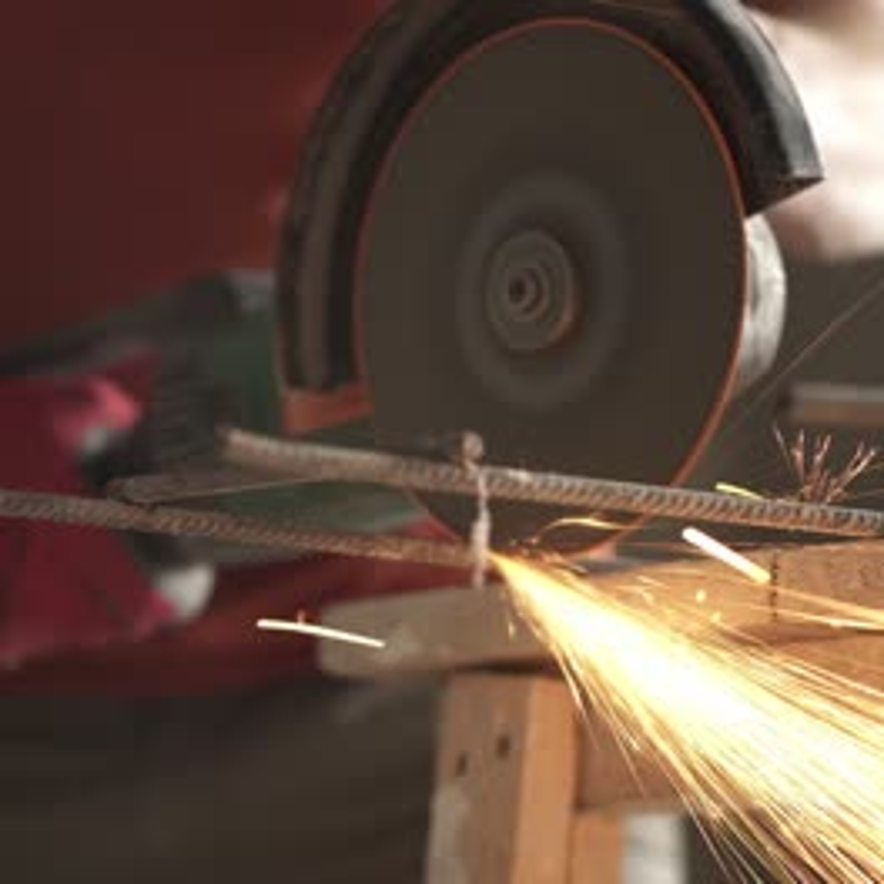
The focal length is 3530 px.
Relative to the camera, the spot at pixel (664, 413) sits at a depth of 115.9 cm.
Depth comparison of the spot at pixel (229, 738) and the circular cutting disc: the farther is the spot at pixel (229, 738).
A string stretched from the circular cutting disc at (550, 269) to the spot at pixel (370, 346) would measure 9.8 cm.
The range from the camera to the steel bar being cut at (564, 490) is 109.7 cm.
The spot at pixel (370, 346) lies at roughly 127.0 cm from the camera.
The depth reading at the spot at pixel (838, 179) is 116.1 cm.
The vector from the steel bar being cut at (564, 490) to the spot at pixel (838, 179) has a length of 15.2 cm.
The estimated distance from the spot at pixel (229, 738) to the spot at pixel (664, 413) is 67.3 cm.
